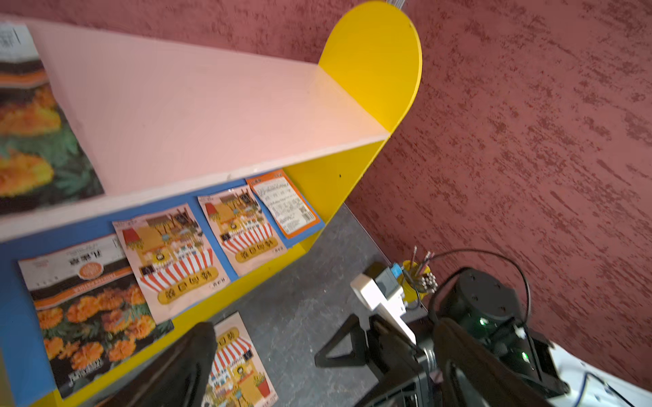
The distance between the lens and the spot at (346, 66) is 415 mm.
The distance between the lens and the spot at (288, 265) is 621 mm.
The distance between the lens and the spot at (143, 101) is 191 mm.
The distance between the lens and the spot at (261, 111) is 264 mm.
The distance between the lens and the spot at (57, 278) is 298 mm.
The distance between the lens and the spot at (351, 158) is 463 mm.
